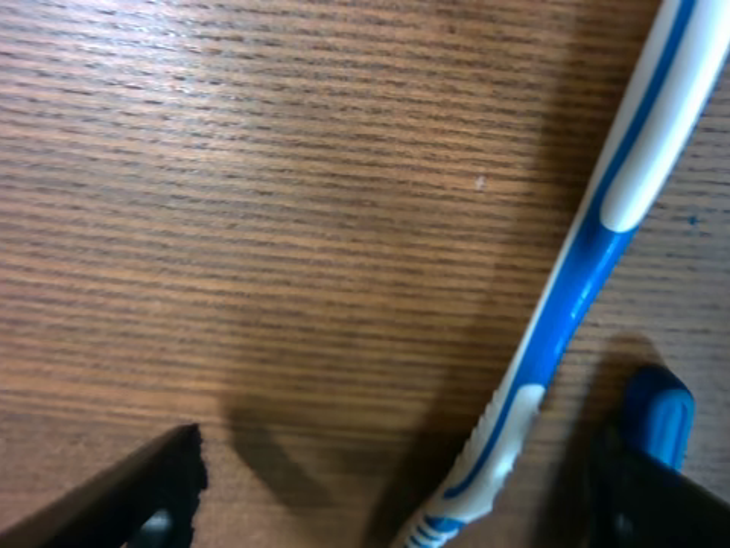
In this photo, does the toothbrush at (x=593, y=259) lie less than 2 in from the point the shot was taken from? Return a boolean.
false
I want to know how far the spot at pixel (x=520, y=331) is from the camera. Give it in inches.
approximately 3.8 in
